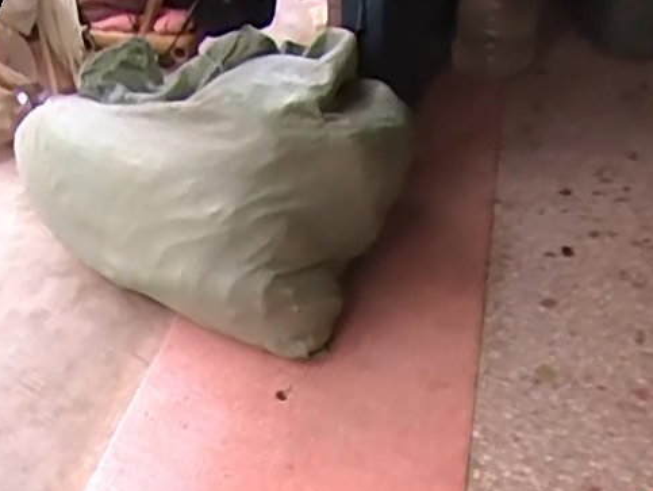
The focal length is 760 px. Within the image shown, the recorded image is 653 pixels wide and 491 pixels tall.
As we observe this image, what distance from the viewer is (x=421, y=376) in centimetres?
120.4

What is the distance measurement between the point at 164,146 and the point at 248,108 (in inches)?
5.63

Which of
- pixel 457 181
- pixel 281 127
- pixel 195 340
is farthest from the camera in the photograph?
pixel 457 181

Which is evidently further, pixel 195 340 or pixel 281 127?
pixel 195 340

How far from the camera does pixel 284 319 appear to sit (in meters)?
1.160

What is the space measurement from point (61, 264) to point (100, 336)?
21.4cm

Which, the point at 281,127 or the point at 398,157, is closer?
the point at 281,127

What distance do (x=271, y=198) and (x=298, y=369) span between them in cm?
27.5

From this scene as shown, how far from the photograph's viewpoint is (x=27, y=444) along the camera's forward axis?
1133 millimetres

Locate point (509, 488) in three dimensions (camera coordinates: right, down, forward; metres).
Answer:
(0.249, 0.332, 1.037)

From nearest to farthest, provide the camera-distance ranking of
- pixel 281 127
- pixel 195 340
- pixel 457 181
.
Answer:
pixel 281 127 → pixel 195 340 → pixel 457 181

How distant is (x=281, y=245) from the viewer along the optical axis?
1.147 metres

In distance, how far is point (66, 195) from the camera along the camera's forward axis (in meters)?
1.244

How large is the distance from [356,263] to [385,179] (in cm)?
16.4

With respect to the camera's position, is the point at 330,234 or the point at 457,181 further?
the point at 457,181

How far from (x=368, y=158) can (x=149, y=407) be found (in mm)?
509

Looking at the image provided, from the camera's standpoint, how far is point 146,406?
1.156 m

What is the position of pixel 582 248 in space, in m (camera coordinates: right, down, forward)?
(0.492, 0.005, 1.461)

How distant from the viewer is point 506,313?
1301mm

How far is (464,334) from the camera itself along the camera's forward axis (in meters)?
1.269

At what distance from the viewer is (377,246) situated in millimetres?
1364

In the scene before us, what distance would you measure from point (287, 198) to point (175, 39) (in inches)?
25.62

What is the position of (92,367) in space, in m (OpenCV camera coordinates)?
(-0.393, 0.204, 1.266)
